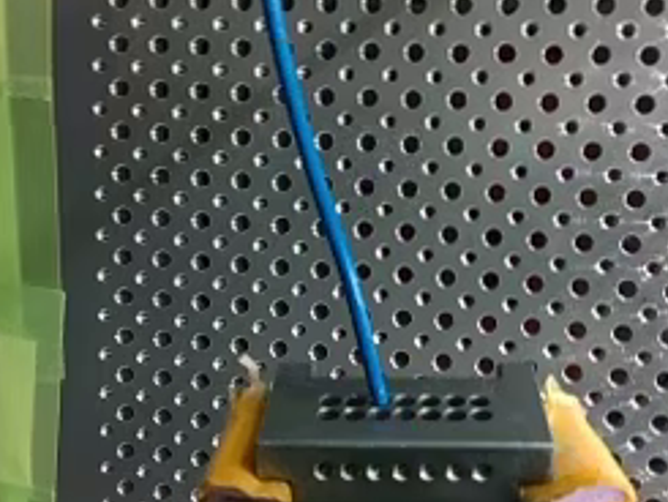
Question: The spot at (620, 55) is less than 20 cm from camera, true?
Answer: no

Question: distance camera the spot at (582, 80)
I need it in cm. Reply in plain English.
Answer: The distance from the camera to the spot at (582, 80) is 35.3 cm.

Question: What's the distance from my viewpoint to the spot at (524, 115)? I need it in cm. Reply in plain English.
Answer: The spot at (524, 115) appears at a camera distance of 36.0 cm.

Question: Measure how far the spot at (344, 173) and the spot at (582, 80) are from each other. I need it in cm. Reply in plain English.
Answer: The Euclidean distance from the spot at (344, 173) to the spot at (582, 80) measures 11.3 cm.

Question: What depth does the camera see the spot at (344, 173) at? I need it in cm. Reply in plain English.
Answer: Measured from the camera, the spot at (344, 173) is 38.2 cm away.

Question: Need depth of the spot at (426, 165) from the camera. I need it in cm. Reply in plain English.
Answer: From where the picture was taken, the spot at (426, 165) is about 37.5 cm away.

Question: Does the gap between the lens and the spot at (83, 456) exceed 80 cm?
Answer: no

